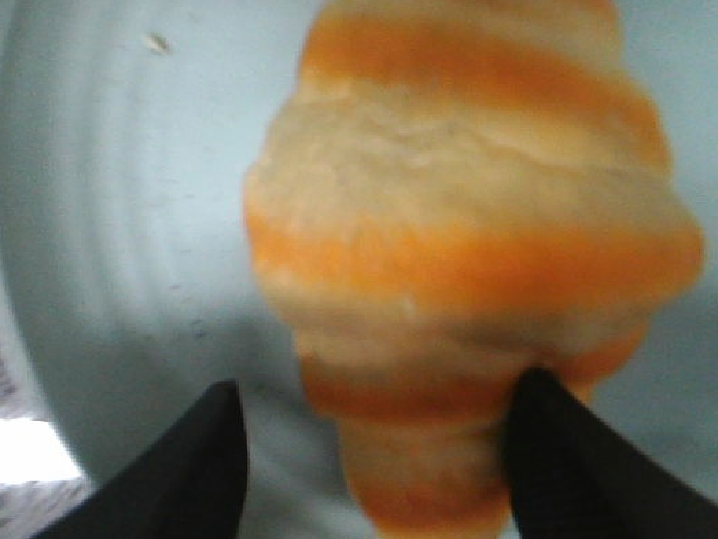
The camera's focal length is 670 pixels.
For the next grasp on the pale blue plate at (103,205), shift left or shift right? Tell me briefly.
Looks like left.
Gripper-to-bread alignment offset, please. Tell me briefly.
Move 0.011 meters to the right and 0.037 meters up.
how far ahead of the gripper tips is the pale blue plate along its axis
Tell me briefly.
0.039 meters or so.
